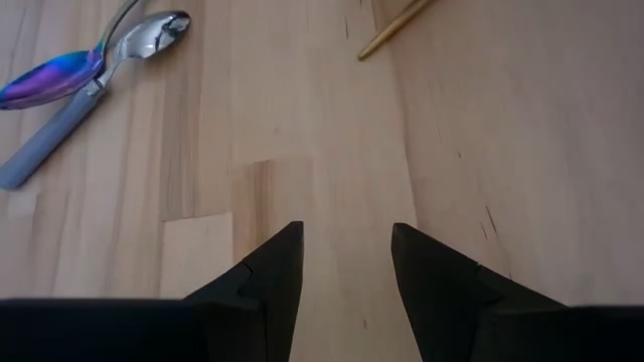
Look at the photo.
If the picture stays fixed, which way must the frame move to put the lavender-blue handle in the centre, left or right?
left
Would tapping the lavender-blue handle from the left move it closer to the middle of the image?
yes
